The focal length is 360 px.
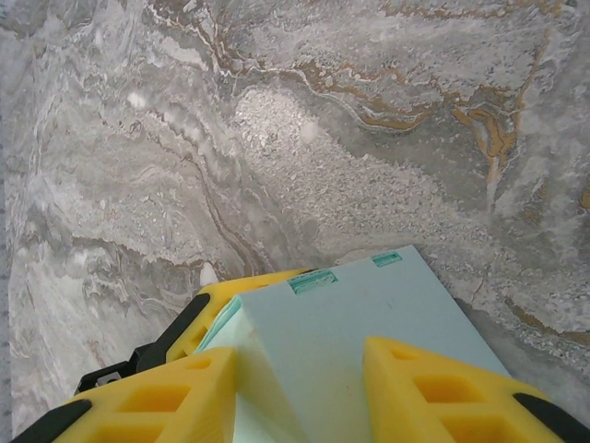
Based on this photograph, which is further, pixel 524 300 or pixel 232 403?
pixel 524 300

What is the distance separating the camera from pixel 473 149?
15.0cm

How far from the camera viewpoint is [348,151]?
0.615 ft

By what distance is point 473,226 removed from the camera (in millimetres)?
151

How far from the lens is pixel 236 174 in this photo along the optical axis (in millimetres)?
241

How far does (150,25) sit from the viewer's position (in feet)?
1.00

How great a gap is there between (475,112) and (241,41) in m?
0.16

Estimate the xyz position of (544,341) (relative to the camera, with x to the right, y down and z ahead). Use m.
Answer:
(0.094, 0.045, 0.135)

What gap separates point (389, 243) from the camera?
174mm

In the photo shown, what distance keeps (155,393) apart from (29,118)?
592 millimetres

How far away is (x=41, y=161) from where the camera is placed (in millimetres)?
478

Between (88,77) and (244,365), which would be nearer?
(244,365)

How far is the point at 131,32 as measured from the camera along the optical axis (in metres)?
0.33

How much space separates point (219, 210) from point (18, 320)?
0.50 m

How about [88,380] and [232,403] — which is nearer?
[232,403]

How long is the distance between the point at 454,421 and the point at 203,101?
255mm

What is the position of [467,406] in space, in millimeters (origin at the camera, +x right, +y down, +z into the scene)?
(29, 31, 60)

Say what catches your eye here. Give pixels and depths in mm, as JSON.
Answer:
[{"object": "box", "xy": [359, 315], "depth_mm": 104}]
